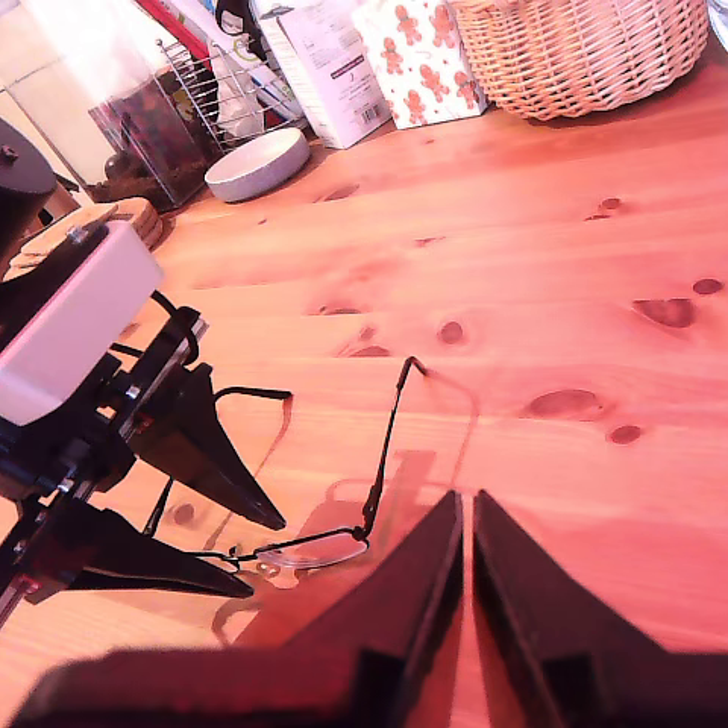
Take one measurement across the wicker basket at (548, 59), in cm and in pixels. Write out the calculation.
Actual span ≈ 19.4 cm
Opposite edges: (470, 59), (696, 59)
Apparent span = 696 − 470 = 226 px
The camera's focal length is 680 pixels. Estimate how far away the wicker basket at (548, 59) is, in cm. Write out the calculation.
Distance = focal length × actual span / apparent span = 680 × 19.4 / 226 = 58.4 cm
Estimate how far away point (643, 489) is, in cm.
28.6
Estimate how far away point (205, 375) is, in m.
0.30
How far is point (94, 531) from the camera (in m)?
0.25
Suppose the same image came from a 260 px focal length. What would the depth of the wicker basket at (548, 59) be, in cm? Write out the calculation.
Distance = focal length × actual span / apparent span = 260 × 19.4 / 226 = 22.3 cm
